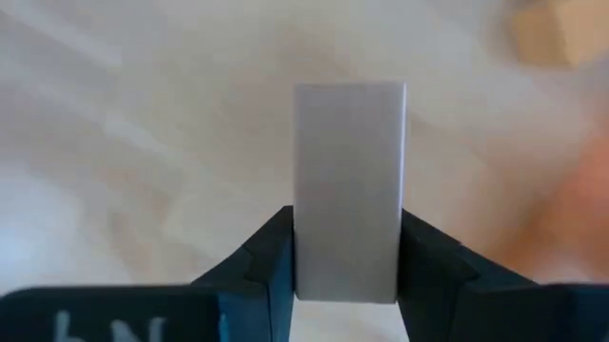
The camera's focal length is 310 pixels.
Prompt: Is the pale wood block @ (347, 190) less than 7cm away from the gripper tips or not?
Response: Yep.

